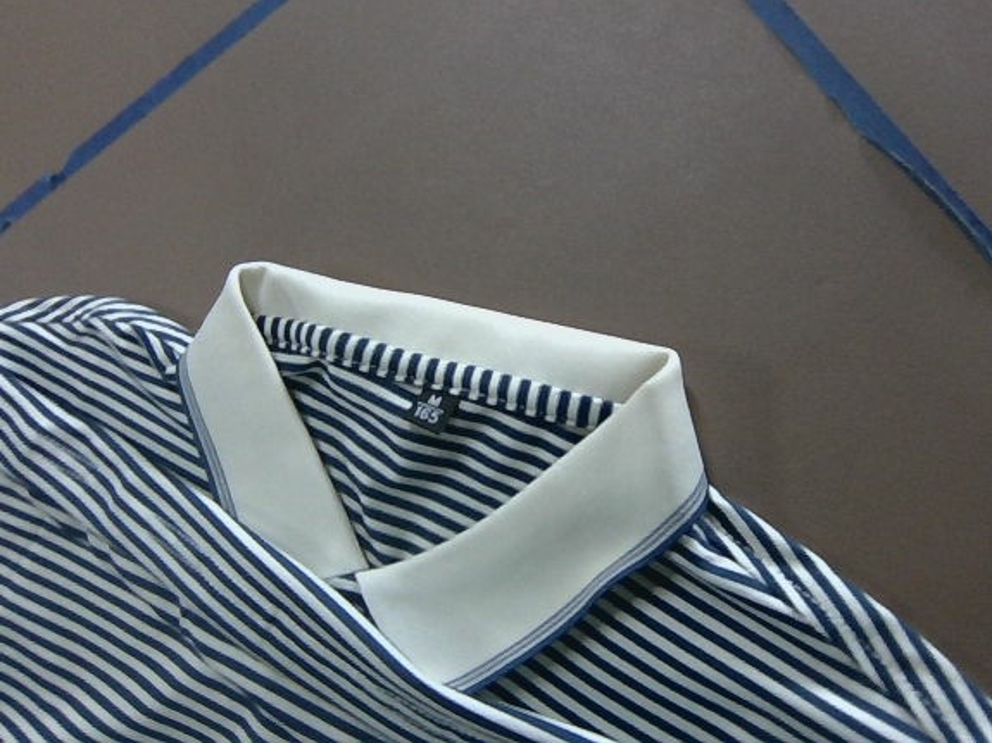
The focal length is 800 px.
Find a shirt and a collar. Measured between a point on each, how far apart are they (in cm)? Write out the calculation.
Shirt: pixel (354, 511), depth ≈ 26.5 cm
Collar: pixel (466, 605), depth ≈ 23.9 cm
Offset in the image plane ≈ 4.6 cm
Depth offset = 26.5 − 23.9 = 2.6 cm
Straight-line distance = √(offset in the image plane² + depth offset²) = √(4.6² + 2.6²) = 5.3 cm
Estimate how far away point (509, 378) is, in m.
0.257
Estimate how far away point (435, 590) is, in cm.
24.2
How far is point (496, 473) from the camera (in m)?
0.255
